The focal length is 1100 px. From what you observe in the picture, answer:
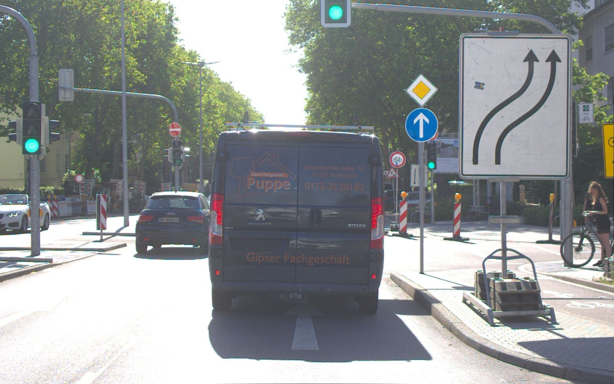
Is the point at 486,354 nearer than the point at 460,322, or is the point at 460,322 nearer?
the point at 486,354

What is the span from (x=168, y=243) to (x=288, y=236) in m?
12.4

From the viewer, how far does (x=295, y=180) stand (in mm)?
12260

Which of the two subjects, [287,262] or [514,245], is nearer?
[287,262]

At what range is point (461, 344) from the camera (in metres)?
10.8

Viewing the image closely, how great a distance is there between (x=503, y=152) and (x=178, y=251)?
1523 cm

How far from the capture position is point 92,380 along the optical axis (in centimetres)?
848

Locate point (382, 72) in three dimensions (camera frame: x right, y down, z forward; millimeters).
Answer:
(4468, -6608, 63151)

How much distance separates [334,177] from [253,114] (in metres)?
1.23

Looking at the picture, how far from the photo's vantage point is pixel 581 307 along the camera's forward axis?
1424 centimetres

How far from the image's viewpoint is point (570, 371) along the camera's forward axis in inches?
339

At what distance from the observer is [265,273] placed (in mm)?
12226

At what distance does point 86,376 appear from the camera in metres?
8.66

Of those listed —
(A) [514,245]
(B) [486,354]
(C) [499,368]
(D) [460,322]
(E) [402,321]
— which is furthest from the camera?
(A) [514,245]

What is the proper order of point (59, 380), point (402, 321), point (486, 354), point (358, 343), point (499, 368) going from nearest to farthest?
point (59, 380) < point (499, 368) < point (486, 354) < point (358, 343) < point (402, 321)

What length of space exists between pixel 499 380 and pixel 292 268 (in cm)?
389

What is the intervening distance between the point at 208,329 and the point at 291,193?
179cm

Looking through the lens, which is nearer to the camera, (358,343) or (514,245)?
(358,343)

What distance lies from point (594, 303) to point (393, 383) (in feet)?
23.7

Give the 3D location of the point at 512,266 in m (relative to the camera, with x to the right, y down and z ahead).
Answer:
(4.62, 1.72, 24.40)

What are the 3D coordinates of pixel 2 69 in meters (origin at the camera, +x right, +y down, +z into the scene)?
(-18.57, -7.23, 67.25)

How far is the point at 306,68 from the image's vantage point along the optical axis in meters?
67.4

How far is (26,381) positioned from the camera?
8320 mm
